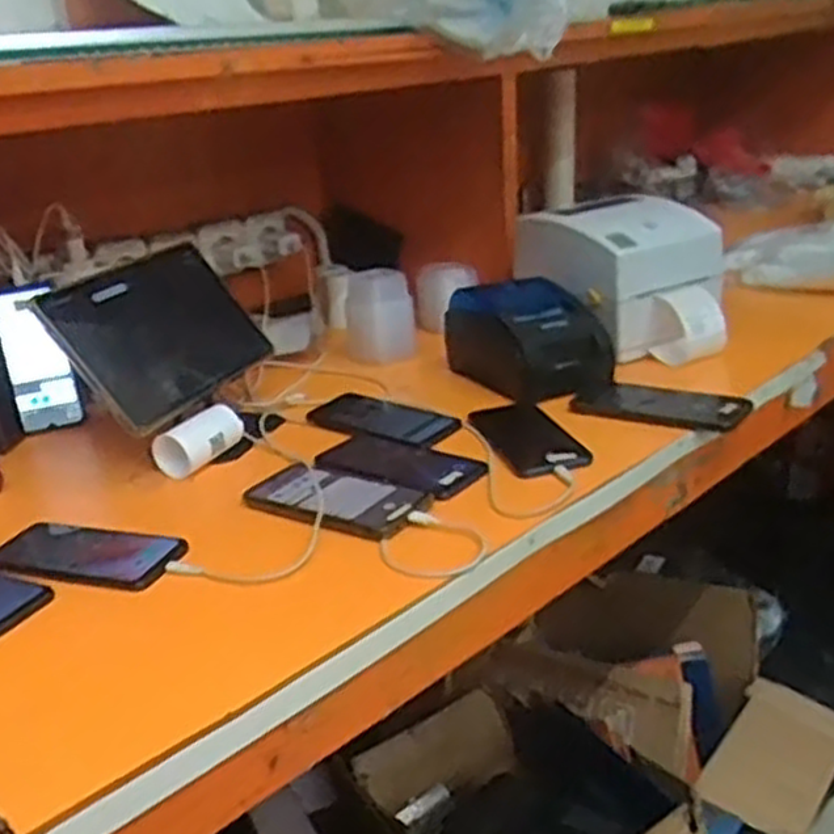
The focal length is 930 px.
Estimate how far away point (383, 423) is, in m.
0.995
